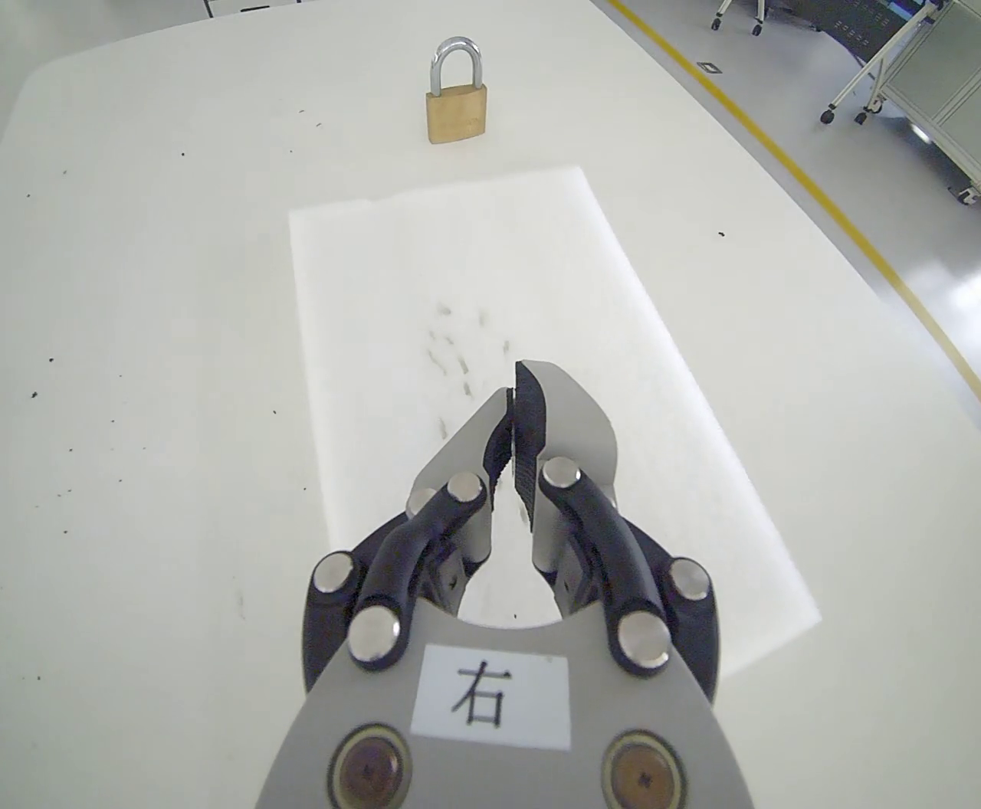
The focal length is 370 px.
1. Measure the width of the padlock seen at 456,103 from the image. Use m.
0.041 m
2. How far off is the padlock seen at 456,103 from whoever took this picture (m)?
0.256 m
